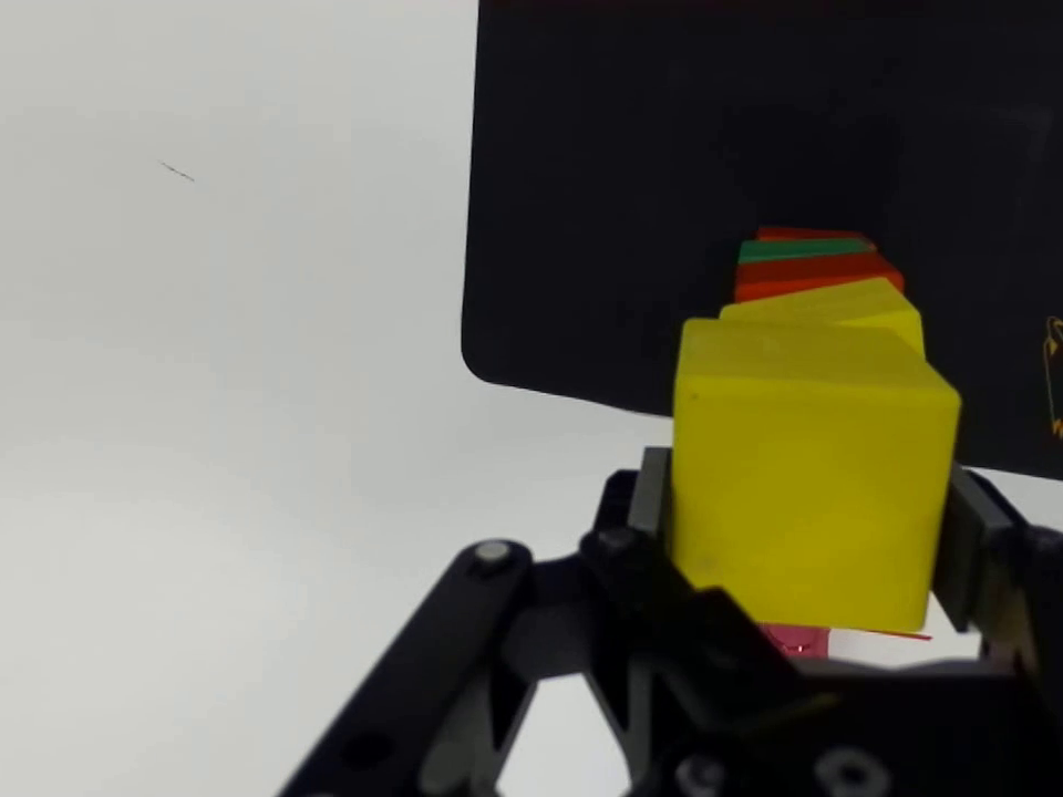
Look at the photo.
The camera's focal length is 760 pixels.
> Looking at this photo, what's the depth of the yellow cube located at column 816, row 407? Measure in cm. Answer in a sentence.
The distance between the lens and the yellow cube located at column 816, row 407 is 14.1 cm.
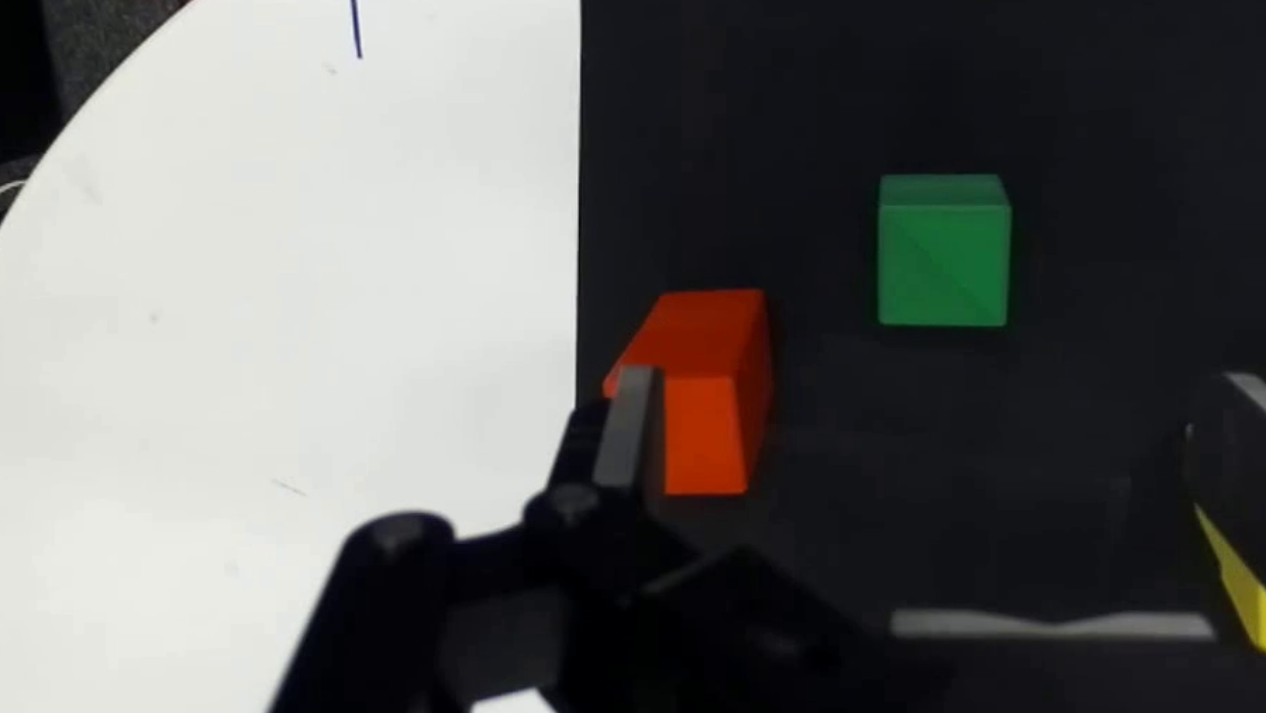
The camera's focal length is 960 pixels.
> Looking at this photo, what's the depth of the orange-red block located at column 702, row 336? Measure in cm. Answer in a sentence.
The distance between the lens and the orange-red block located at column 702, row 336 is 39.3 cm.
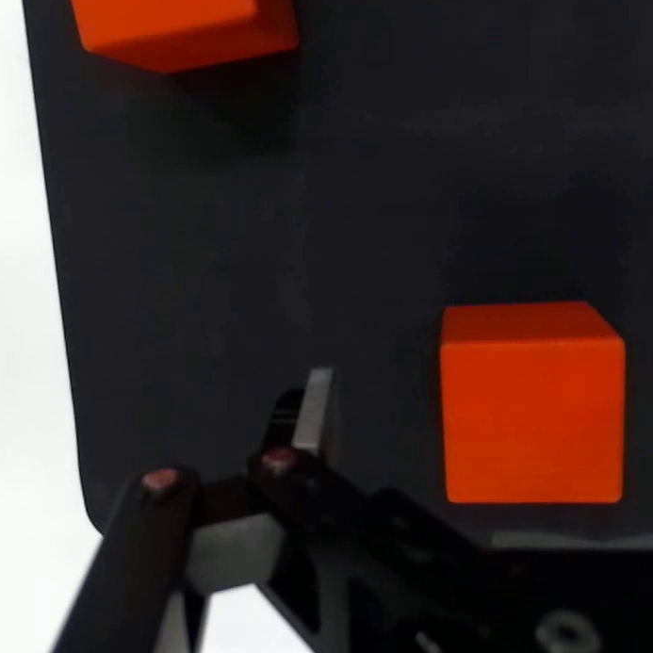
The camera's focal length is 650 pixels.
> Looking at this photo, what's the depth of the orange-red block located at column 532, row 357? Measure in cm. Answer in a sentence.
The distance between the lens and the orange-red block located at column 532, row 357 is 17.6 cm.
